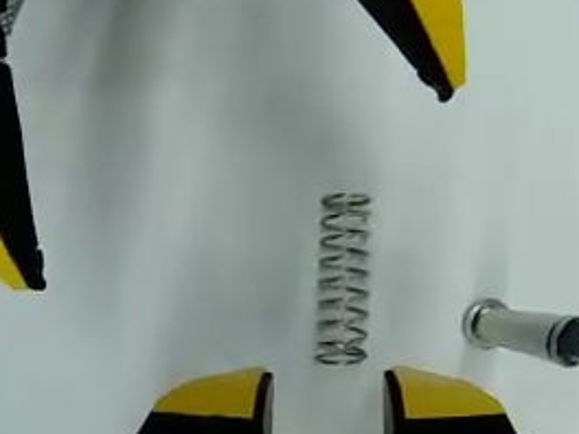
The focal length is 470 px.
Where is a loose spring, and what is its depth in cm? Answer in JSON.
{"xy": [343, 279], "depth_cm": 14.1}
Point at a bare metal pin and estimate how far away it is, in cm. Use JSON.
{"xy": [534, 336], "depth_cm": 9.3}
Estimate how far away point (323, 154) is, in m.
0.151
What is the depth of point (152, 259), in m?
0.143
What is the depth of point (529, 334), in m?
0.096
